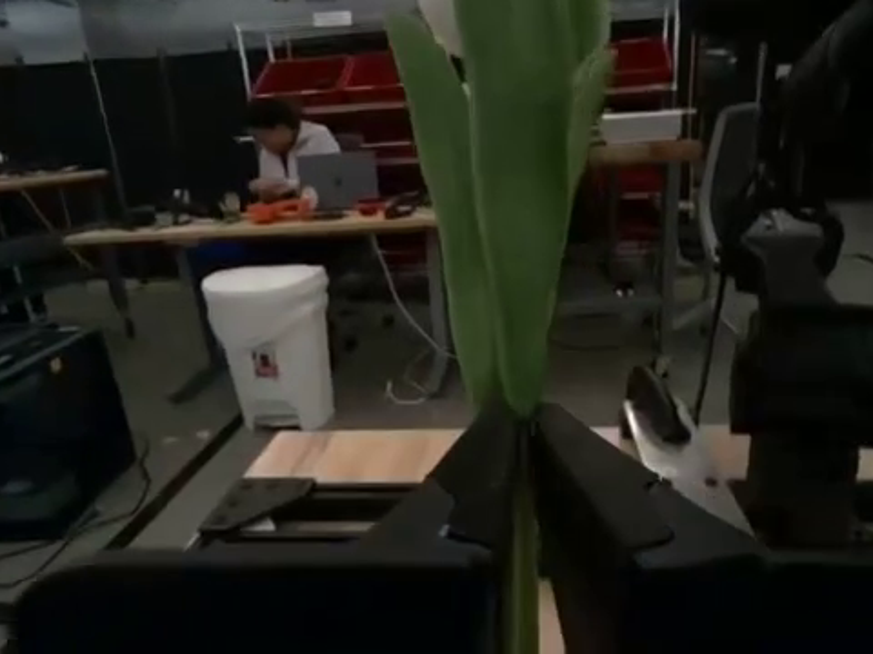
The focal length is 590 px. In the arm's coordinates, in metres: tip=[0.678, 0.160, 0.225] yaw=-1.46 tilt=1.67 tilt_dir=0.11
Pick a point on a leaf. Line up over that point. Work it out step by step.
Leaf: at (439, 106)
Going straight down, the gripper lands at: (531, 434)
Offset right in the image: about -0.011 m
Offset up in the image: about 0.005 m
Image right, in the arm's axes = (cos(yaw), sin(yaw)) = (cos(-1.46), sin(-1.46)) = (0.111, -0.994)
Image up, in the arm's axes = (-sin(yaw), cos(yaw)) = (0.994, 0.111)
Move = offset right * image right + offset up * image up = -0.011 * (0.111, -0.994) + 0.005 * (0.994, 0.111) = (0.004, 0.011) m
Goal = tip + move = (0.678, 0.160) + (0.004, 0.011) = (0.682, 0.171) m
Length of the move = sqrt(0.004^2 + 0.011^2) = 0.012 m
Lined up before moving (within 0.02 m)? 0.012 < 0.02, so yes
